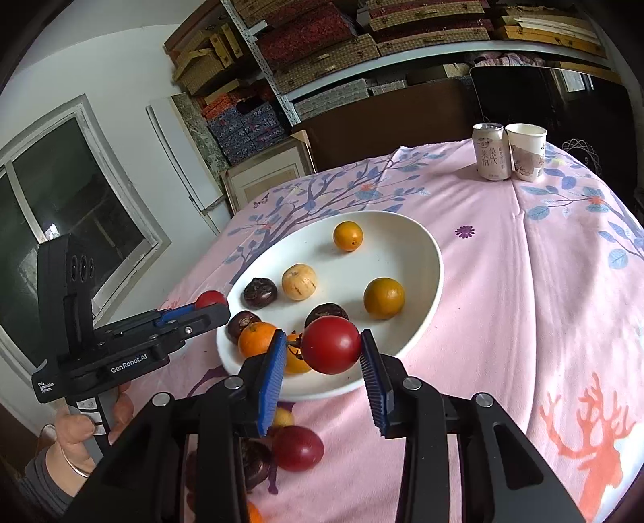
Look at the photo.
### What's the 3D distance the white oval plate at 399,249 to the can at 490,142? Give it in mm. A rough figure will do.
244 mm

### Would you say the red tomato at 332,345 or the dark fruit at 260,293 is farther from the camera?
the dark fruit

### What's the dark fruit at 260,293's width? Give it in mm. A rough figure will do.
43 mm

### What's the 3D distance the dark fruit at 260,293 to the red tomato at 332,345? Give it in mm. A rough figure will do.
204 mm

